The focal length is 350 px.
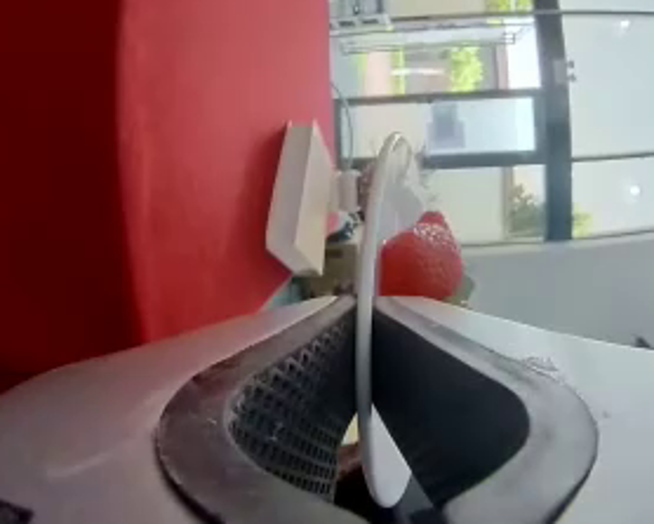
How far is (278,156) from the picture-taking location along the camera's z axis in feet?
1.798

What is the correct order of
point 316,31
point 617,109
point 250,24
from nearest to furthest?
point 250,24 < point 316,31 < point 617,109

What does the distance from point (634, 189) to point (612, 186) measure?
0.976 feet

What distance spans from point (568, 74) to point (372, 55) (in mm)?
2195

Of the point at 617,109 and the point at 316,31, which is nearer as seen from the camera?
the point at 316,31

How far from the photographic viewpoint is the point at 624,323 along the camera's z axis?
3.509 m

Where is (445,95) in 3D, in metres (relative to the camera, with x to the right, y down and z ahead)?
(1.279, -1.716, 3.362)

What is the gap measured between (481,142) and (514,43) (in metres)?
1.180

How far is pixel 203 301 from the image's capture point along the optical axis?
1.234 ft

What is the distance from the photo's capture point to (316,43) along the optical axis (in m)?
0.698

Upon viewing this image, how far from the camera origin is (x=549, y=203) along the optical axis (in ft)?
11.460

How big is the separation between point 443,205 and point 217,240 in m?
3.720

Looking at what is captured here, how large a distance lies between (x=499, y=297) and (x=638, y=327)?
1819mm

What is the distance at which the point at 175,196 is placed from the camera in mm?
314

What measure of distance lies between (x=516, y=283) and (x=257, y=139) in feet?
12.377

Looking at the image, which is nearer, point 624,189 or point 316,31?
point 316,31

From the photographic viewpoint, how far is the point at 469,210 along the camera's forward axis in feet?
12.351

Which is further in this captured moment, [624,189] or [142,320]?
[624,189]

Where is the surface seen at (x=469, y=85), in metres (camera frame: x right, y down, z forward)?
(1.543, -1.806, 3.290)

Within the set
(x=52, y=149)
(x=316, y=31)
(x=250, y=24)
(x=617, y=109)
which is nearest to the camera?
(x=52, y=149)

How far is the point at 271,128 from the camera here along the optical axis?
1.692ft

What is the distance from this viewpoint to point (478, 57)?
3.158 metres

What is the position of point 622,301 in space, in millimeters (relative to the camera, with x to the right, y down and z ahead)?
(3217, 699, 3441)
